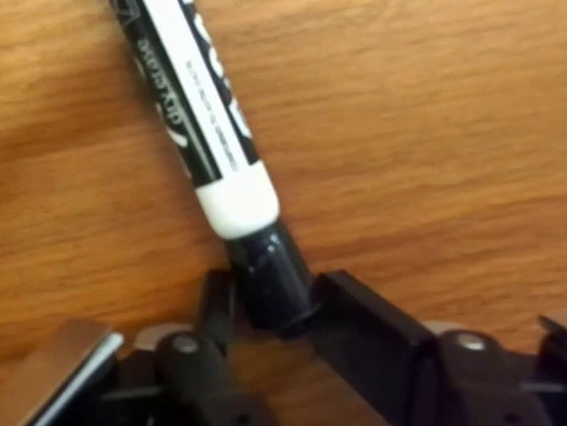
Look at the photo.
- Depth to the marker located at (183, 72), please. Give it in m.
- 0.147 m
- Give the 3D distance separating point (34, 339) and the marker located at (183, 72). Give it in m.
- 0.082 m
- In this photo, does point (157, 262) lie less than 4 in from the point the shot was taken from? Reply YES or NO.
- NO
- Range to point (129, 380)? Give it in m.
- 0.111 m
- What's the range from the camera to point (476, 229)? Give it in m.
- 0.180 m
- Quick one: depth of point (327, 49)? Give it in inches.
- 6.7 in
